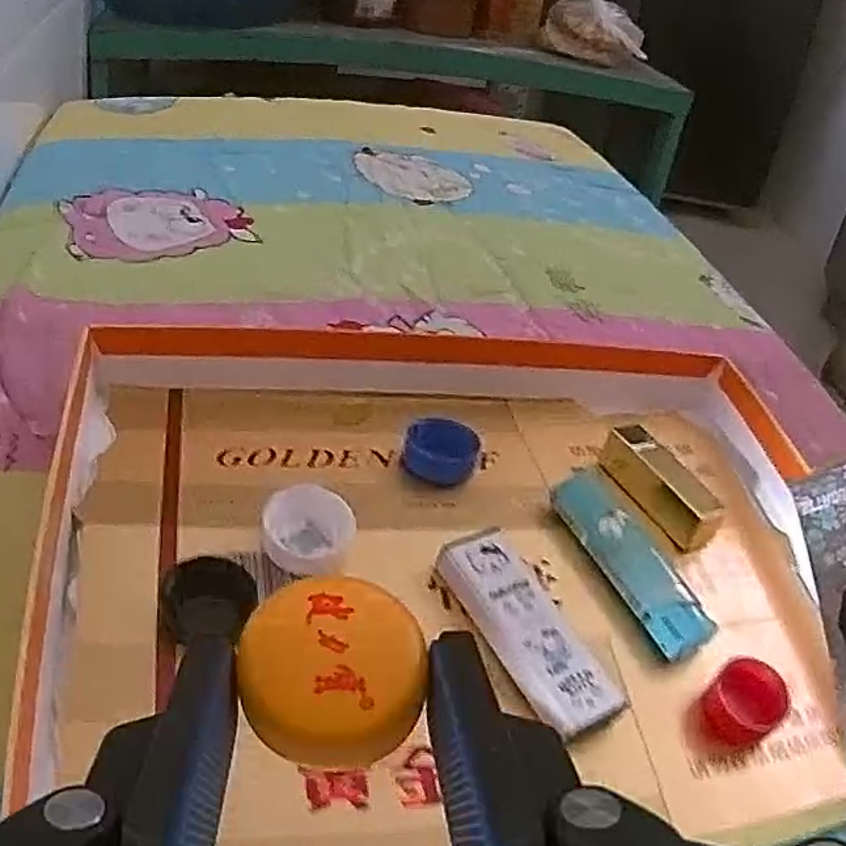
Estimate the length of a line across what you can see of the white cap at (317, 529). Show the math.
Actual size ≈ 3.2 cm
Edge pixels: (259, 529), (356, 529)
Apparent size = 356 - 259 = 97 px
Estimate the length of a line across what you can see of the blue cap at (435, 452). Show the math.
Actual size ≈ 3.1 cm
Edge pixels: (402, 444), (481, 463)
Apparent size = √((481 - 402)² + (463 - 444)²) = 81 px
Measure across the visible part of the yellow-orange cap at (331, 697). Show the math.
Actual size ≈ 3.0 cm
Edge pixels: (331, 576), (331, 770)
Apparent size = 770 - 576 = 194 px
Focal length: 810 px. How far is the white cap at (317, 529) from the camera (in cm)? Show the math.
Distance = focal length · actual size / apparent size = 810 · 3.2 / 97 = 26.7 cm
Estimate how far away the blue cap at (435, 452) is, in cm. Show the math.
Distance = focal length · actual size / apparent size = 810 · 3.1 / 81 = 31.0 cm
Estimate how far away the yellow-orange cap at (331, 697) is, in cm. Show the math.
Distance = focal length · actual size / apparent size = 810 · 3.0 / 194 = 12.5 cm
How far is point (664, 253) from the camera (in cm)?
53.6
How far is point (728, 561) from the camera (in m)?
0.298
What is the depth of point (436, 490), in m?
0.309
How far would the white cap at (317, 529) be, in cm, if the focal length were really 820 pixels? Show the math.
Distance = focal length · actual size / apparent size = 820 · 3.2 / 97 = 27.1 cm
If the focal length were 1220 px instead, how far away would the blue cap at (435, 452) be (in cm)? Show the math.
Distance = focal length · actual size / apparent size = 1220 · 3.1 / 81 = 46.7 cm
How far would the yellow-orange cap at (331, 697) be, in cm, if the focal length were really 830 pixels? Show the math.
Distance = focal length · actual size / apparent size = 830 · 3.0 / 194 = 12.8 cm
